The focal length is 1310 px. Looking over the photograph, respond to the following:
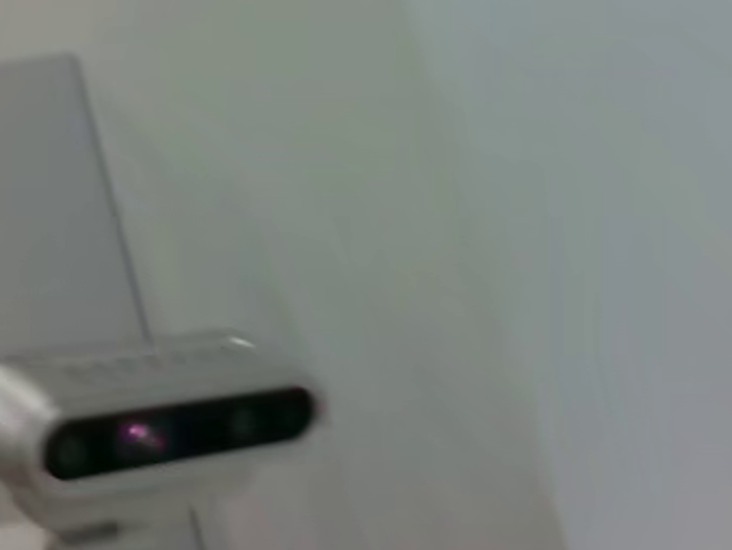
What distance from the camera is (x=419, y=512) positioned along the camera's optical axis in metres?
1.122

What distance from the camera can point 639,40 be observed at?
712mm

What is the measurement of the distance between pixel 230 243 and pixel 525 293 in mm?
553

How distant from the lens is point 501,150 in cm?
86.1

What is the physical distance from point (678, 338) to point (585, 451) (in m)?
0.145

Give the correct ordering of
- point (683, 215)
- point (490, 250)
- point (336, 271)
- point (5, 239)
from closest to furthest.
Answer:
point (683, 215) → point (490, 250) → point (336, 271) → point (5, 239)

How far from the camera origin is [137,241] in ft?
5.462

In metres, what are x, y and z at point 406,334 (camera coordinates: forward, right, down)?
(1.069, 0.033, 0.048)

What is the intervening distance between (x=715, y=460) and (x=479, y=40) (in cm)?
31.0

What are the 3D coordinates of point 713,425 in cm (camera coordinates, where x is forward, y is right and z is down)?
(72.9, 19.2, 8.3)

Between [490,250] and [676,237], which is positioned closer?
[676,237]

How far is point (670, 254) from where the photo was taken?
2.393ft

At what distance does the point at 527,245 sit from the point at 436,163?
133 millimetres

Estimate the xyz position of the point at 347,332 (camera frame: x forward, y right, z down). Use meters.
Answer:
(1.167, -0.016, 0.051)

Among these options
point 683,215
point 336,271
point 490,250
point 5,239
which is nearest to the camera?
point 683,215

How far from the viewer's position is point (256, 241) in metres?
1.312

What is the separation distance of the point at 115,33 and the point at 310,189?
542 millimetres

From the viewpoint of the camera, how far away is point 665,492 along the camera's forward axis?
2.579 feet

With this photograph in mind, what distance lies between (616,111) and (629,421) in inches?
7.63

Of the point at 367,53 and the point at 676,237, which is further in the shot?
the point at 367,53

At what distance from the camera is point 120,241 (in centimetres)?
171.5

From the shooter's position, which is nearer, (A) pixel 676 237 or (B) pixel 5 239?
(A) pixel 676 237

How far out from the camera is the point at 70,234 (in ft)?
5.552
